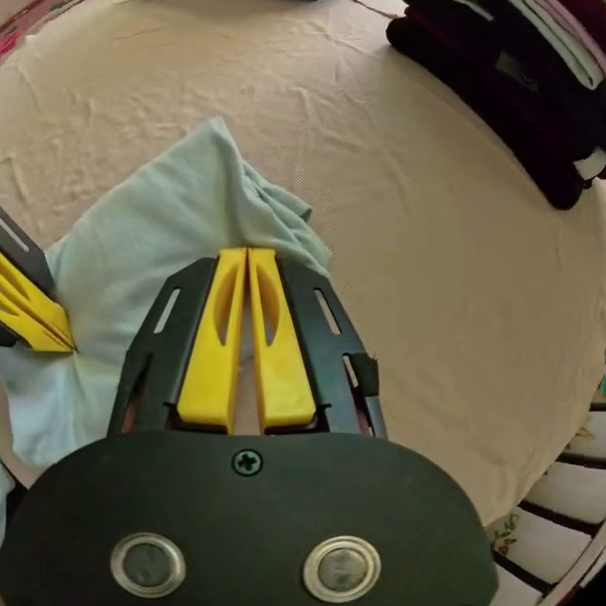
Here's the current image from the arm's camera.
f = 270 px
Does pixel (297, 80) lie beyond 16 cm of the camera?
Yes
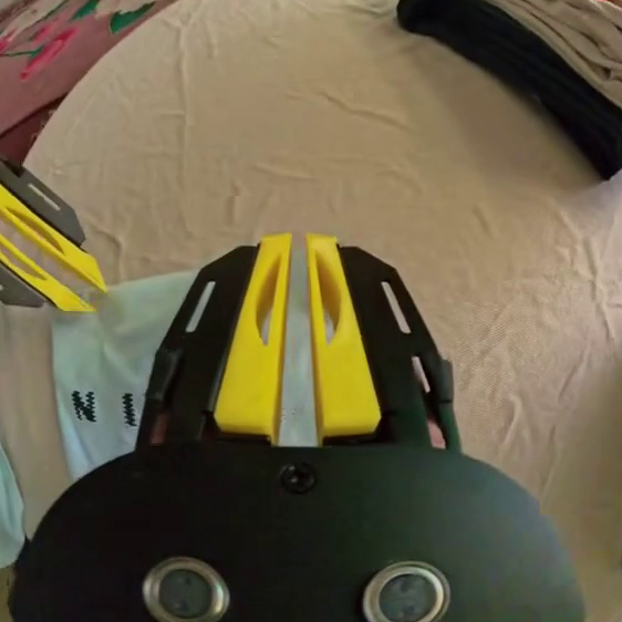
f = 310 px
Does pixel (211, 238) lie beyond 20 cm of the camera?
Yes
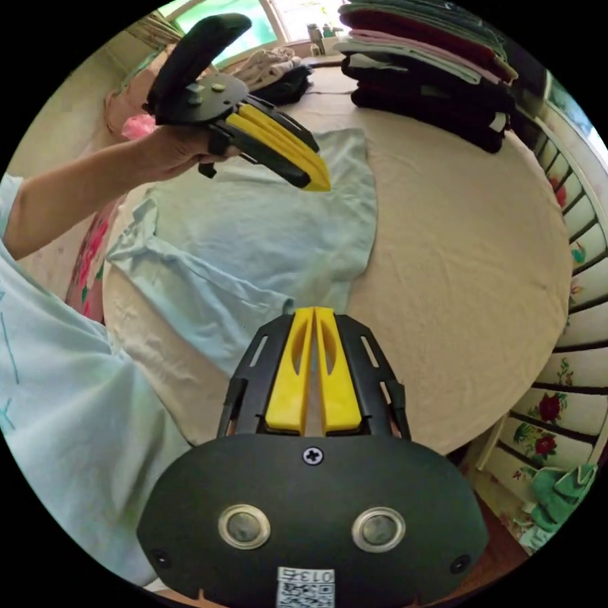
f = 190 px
Does pixel (321, 222) lie beyond 11 cm of the camera?
Yes
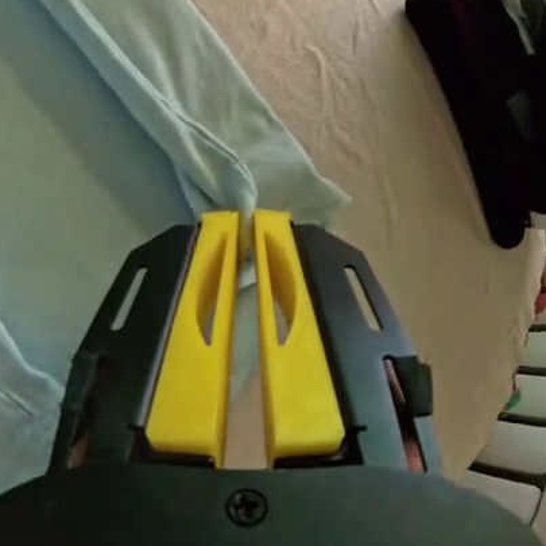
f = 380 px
Does pixel (154, 144) lie beyond 30 cm of the camera?
No
